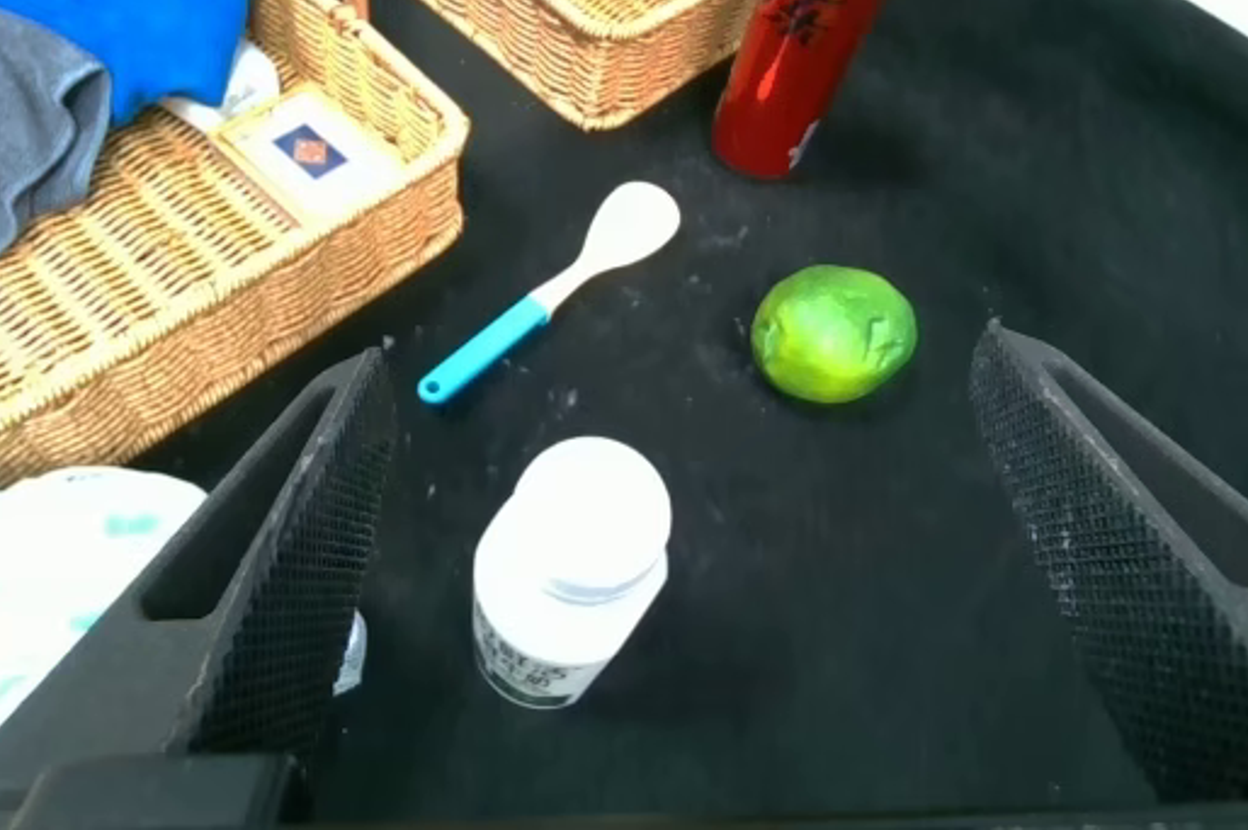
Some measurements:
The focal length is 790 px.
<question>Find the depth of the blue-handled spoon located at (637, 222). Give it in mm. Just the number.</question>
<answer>427</answer>
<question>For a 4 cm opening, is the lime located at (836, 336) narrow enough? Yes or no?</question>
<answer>no</answer>
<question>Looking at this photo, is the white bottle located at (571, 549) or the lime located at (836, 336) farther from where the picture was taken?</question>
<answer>lime</answer>
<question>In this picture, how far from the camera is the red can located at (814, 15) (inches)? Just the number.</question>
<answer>15.0</answer>
